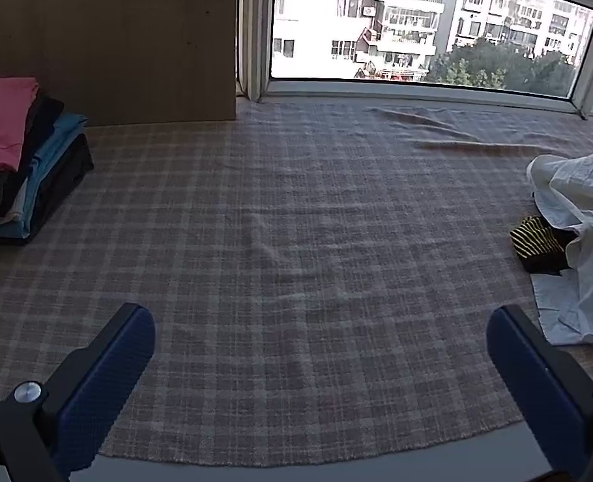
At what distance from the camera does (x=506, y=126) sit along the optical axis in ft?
2.50

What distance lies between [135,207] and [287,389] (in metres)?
0.33

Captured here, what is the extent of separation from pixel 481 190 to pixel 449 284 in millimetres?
220

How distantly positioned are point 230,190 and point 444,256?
0.31 meters

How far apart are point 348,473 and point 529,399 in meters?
0.28

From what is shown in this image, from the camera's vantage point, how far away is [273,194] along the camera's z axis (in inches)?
22.24

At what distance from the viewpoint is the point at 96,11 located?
550mm

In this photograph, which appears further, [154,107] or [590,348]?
[154,107]

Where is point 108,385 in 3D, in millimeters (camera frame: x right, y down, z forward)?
(-44, 35, 84)

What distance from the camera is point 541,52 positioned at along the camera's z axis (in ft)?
2.55

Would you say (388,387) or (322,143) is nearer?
(388,387)

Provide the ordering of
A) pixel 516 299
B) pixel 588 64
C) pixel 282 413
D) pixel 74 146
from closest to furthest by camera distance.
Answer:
pixel 282 413
pixel 516 299
pixel 74 146
pixel 588 64

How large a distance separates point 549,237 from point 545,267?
43 mm

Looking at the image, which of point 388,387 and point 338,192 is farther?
point 338,192

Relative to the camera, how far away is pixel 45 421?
0.207ft

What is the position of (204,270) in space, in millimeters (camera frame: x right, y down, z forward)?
(-107, 36, 462)

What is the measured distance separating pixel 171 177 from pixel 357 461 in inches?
18.07

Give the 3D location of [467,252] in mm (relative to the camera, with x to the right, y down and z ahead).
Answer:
(225, 20, 500)

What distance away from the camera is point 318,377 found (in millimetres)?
374

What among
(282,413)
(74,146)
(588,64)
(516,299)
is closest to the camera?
(282,413)

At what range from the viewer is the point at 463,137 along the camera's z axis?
713 millimetres

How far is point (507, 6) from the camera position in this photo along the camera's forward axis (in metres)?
0.69

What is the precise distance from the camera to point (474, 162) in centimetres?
65.1
